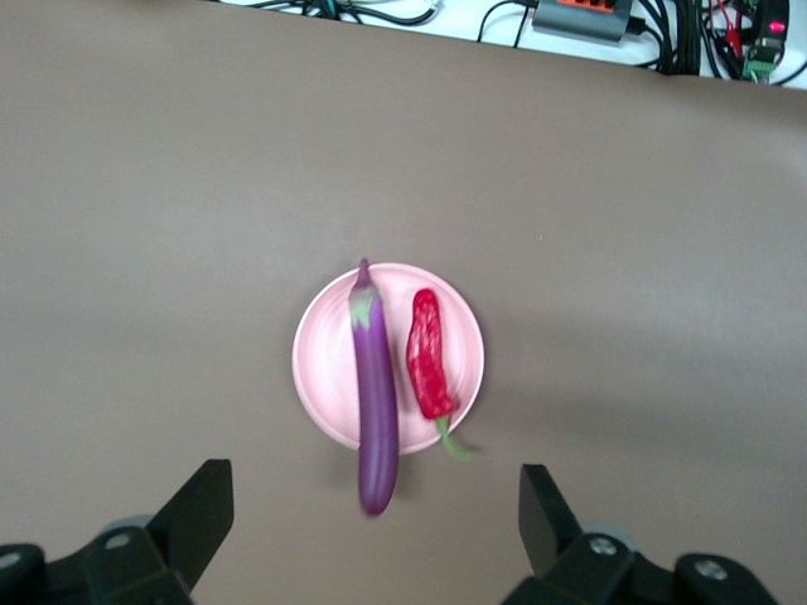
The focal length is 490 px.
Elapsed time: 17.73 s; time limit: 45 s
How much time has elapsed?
17.73 s

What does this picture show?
A long purple eggplant and a red chili pepper lie on a pink plate, with black gripper parts in the lower corners.

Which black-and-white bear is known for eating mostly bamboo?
The giant panda

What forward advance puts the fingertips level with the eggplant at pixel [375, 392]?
31.3 cm

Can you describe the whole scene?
A round pink plate holding a purple eggplant and a red chili pepper sits on a plain greyish-brown surface. Black gripper parts reach in from the two bottom corners. Along the top edge, cables and electronic devices lie on a white surface.

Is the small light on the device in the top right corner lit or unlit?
The small light is lit, glowing pinkish red.

